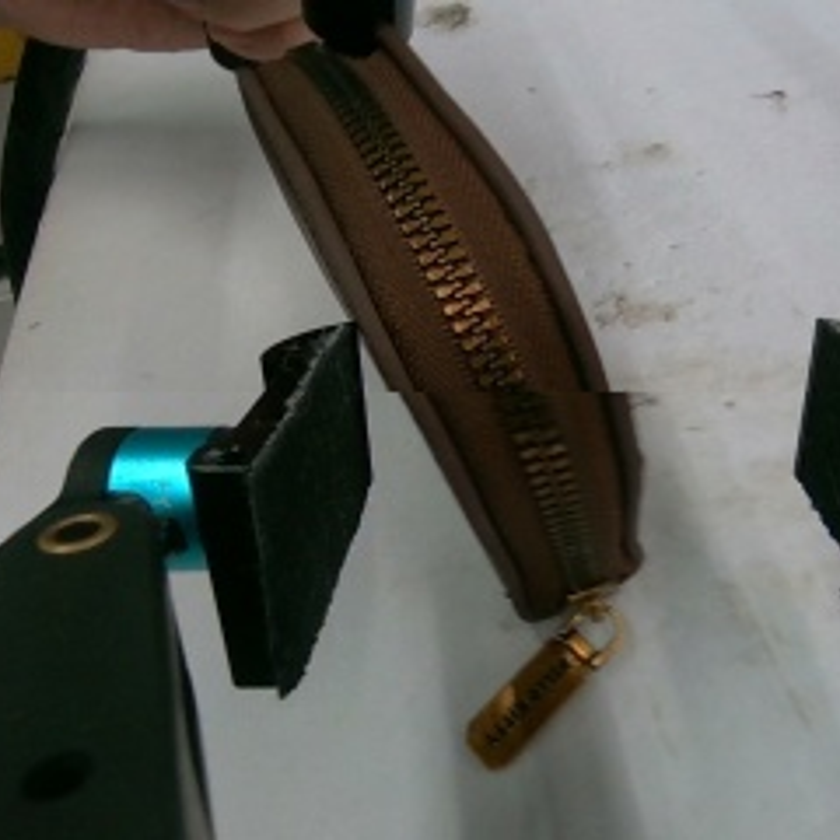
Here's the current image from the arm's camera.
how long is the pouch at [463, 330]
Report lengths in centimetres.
11.2 cm

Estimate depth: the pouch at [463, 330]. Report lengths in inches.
4.9 in

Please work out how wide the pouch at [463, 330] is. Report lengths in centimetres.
3.5 cm

